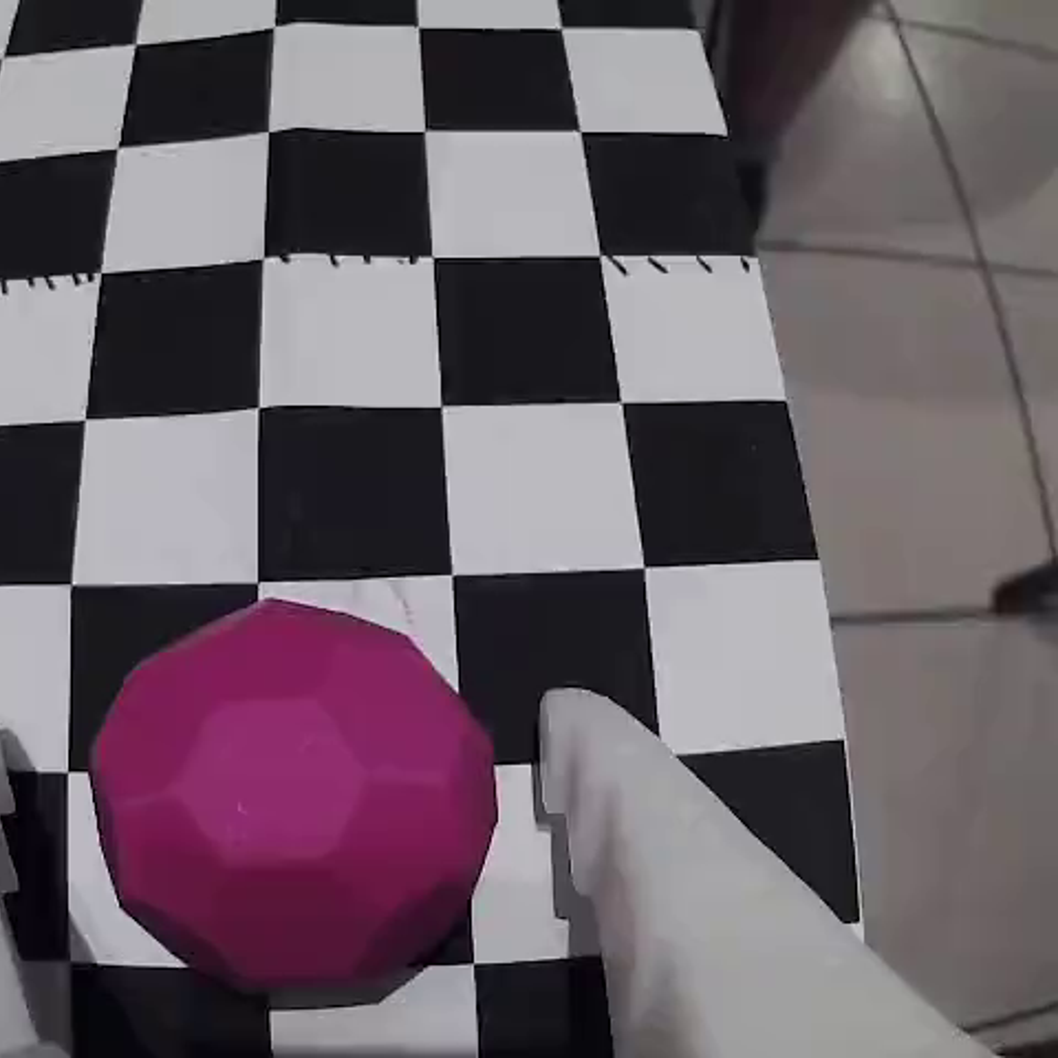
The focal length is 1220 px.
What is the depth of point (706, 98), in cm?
15.3
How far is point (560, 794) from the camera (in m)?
0.105
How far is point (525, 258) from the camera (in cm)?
14.1
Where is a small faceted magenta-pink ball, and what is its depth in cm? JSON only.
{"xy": [296, 772], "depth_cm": 8.5}
